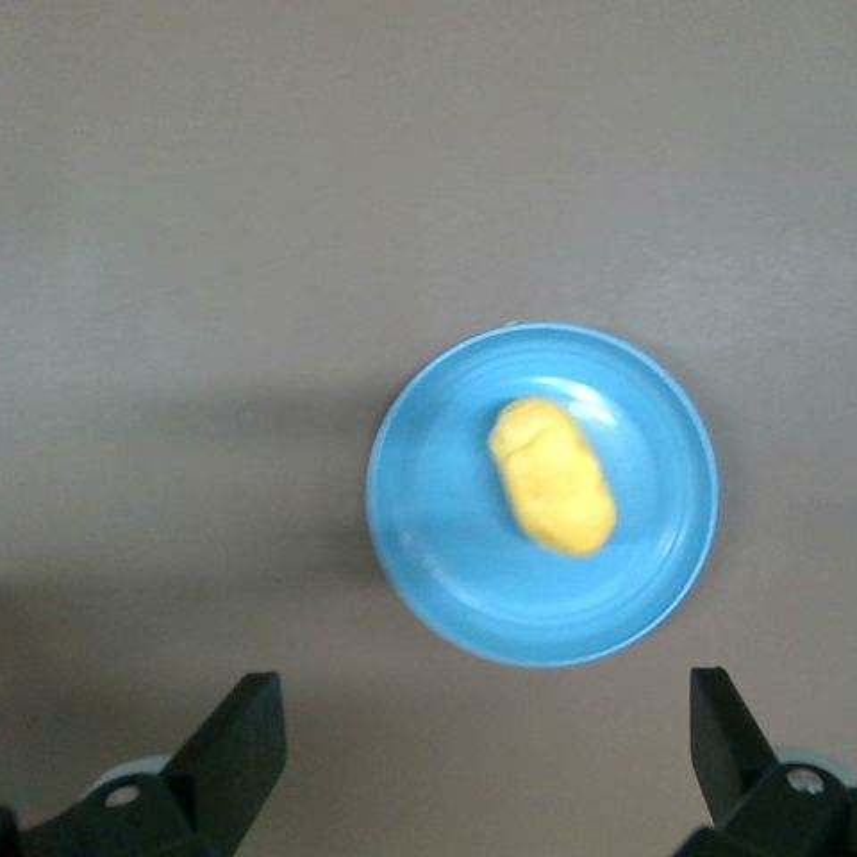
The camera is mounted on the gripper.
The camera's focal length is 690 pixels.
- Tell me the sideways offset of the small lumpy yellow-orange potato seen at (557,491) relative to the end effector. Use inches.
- Best guess: 1.0 in to the right.
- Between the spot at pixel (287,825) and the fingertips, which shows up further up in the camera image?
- In the camera image, the fingertips appear further up.
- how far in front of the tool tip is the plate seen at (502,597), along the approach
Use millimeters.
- About 241 mm.
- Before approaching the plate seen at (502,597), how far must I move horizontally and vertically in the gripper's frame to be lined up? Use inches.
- Shift 0.2 in to the left and 2.6 in down.
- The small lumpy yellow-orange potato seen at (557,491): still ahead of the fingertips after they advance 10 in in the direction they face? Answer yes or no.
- no
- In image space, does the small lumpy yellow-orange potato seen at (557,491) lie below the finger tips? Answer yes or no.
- No.
